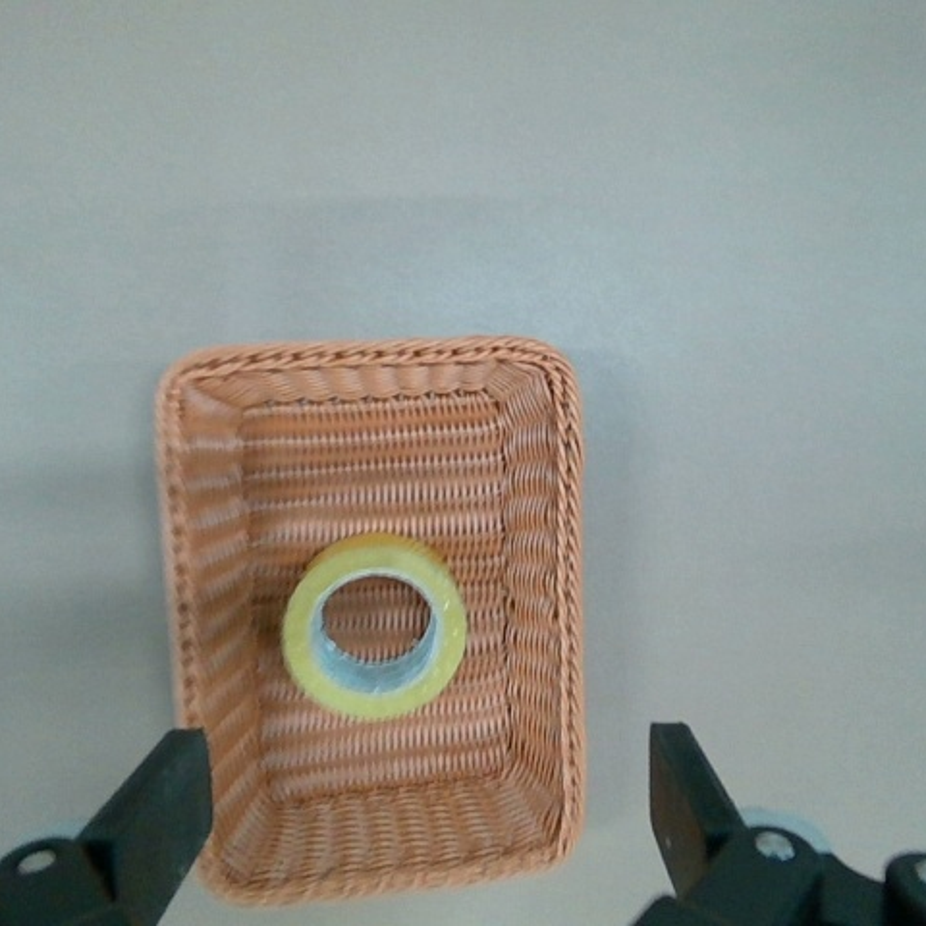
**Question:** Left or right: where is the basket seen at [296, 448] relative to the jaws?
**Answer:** left

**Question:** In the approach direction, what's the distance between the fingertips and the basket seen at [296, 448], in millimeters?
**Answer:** 327 millimeters

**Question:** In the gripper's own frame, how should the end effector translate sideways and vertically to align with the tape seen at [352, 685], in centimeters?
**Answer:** left 7 centimeters and down 11 centimeters

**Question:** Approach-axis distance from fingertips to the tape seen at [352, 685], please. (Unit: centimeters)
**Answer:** 29 centimeters

